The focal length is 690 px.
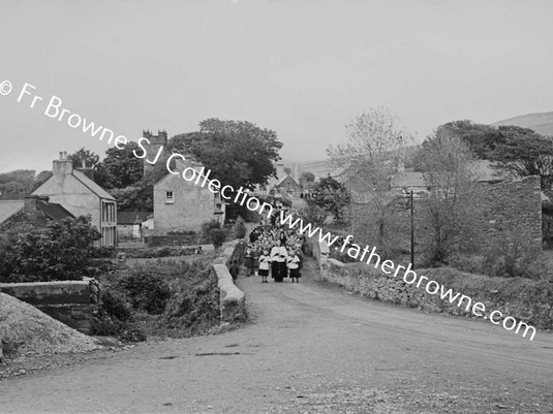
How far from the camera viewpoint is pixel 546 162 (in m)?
58.3

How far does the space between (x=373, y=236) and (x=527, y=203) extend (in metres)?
6.92

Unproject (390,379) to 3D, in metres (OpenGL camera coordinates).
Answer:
(1.45, -2.21, -8.85)

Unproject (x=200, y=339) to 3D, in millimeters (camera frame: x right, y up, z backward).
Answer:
(-1539, -2662, -13898)

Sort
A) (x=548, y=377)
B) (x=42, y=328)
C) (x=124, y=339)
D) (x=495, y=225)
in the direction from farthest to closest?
1. (x=495, y=225)
2. (x=124, y=339)
3. (x=42, y=328)
4. (x=548, y=377)

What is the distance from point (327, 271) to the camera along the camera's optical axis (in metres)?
26.7

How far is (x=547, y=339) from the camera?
1303 centimetres

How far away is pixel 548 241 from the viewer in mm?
34717

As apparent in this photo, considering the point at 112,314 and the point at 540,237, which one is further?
the point at 540,237

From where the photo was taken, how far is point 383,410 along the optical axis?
7369mm

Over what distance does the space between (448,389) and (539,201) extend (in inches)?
941

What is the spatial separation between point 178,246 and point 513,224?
30741 mm

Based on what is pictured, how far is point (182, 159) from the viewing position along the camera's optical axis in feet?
204

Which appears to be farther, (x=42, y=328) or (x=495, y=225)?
(x=495, y=225)

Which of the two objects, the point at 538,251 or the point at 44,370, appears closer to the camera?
the point at 44,370

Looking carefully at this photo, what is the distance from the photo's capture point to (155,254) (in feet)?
167

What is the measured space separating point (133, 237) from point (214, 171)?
41.5 ft

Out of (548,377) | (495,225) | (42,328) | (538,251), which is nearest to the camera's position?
(548,377)

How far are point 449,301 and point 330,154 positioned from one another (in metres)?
14.9

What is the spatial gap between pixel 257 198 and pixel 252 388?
2095 inches

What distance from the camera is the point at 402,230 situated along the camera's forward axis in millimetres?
29265

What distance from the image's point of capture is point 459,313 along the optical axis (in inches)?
655

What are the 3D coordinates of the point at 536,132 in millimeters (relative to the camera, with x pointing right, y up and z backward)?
(25136, 7183, -67037)
